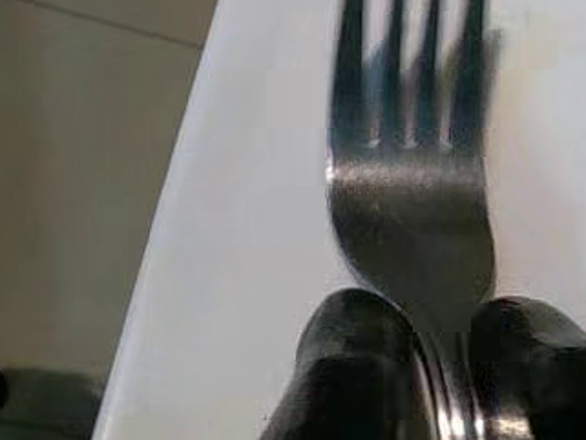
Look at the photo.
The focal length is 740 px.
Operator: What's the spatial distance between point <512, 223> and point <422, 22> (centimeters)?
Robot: approximately 3.8 centimeters
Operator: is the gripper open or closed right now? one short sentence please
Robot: it's closed around the handle of the item it's holding.
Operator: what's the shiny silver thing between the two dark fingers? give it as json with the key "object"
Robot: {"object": "fork"}
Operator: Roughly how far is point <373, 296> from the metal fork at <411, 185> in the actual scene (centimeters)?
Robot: approximately 2.2 centimeters
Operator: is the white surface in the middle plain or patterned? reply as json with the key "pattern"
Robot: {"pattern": "plain"}
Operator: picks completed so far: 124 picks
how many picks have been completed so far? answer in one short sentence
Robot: 124 picks have been completed so far.
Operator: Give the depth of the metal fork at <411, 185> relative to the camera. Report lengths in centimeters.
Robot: approximately 12.2 centimeters
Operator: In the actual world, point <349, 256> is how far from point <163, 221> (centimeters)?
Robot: approximately 2.8 centimeters
